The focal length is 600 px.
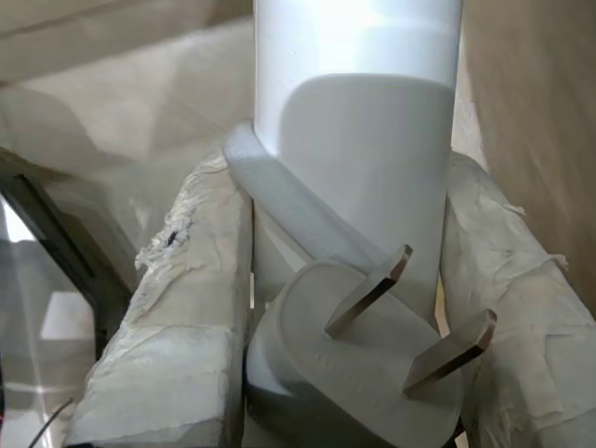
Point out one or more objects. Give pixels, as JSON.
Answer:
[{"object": "white plug", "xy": [346, 366]}]

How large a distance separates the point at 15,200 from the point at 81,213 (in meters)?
0.224

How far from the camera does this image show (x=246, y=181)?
0.345ft

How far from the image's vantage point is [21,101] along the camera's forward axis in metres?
0.682

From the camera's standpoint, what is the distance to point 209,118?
71.5cm

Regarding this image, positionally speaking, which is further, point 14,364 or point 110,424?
point 14,364

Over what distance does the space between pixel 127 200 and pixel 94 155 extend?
6.6cm

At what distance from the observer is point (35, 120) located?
0.694 meters

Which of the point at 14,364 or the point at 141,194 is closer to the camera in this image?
the point at 14,364

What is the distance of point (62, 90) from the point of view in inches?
27.04

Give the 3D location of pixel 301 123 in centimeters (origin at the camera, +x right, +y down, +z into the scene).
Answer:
(0.0, -1.7, 10.2)

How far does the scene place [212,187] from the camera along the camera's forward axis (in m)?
0.110

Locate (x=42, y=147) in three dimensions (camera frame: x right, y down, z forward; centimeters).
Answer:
(-30.8, -9.2, 70.6)

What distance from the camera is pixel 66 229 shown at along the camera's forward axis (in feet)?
1.877

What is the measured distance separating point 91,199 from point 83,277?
204 mm

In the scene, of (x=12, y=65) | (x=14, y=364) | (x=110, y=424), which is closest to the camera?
(x=110, y=424)

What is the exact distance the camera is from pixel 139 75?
0.694 m
